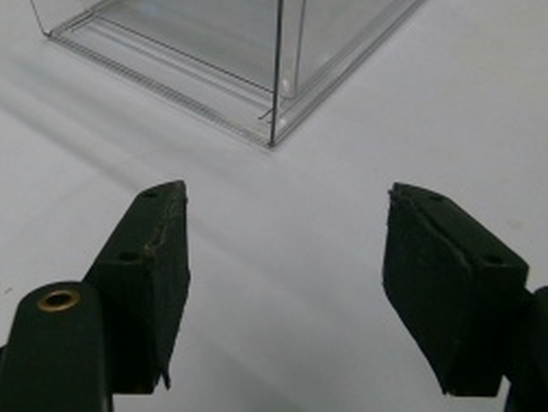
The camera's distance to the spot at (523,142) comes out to 21.9 centimetres.
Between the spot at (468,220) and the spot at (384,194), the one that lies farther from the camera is the spot at (384,194).
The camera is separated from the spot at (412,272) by 9.4 centimetres.
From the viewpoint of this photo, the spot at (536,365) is 6.8 centimetres away.
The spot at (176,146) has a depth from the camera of 20.7 centimetres.
